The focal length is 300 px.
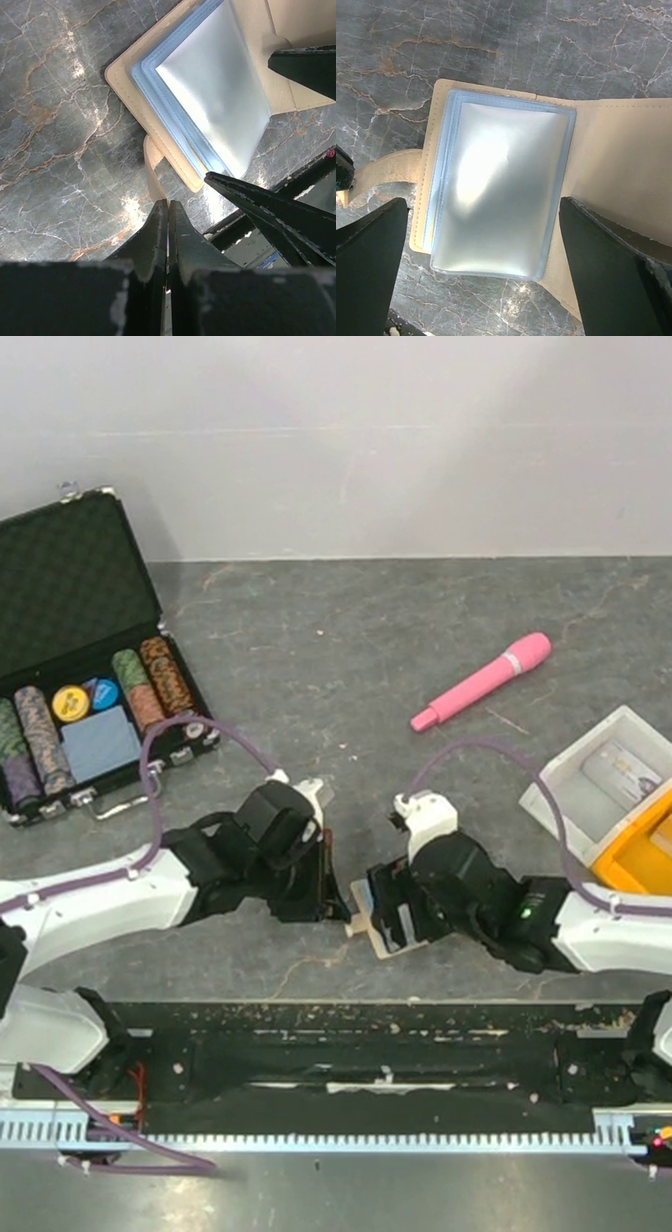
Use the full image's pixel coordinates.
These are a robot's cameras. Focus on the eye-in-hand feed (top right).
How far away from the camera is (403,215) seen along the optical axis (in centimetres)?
13.9

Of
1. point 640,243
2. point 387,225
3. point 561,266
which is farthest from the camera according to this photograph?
point 561,266

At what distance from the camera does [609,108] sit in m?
0.140

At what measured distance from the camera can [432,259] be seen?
170 mm

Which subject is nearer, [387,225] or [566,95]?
[387,225]

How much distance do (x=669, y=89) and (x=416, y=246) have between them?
0.167 meters

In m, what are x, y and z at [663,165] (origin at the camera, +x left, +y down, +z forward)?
(-0.055, -0.001, 0.108)

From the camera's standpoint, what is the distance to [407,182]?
7.22 inches

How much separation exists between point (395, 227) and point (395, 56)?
0.108m

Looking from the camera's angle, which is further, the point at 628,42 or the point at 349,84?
the point at 349,84

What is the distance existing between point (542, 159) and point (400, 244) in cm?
8.4

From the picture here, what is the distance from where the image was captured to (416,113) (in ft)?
0.587

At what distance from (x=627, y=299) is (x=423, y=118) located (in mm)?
142

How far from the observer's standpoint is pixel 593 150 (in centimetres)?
14.4

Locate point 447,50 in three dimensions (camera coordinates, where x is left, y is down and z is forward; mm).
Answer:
(33, -68, 173)

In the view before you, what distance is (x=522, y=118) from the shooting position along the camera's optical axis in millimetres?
161

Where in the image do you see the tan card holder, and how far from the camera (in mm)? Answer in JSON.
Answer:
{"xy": [652, 168], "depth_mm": 112}

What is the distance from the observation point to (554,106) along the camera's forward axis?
6.47 inches
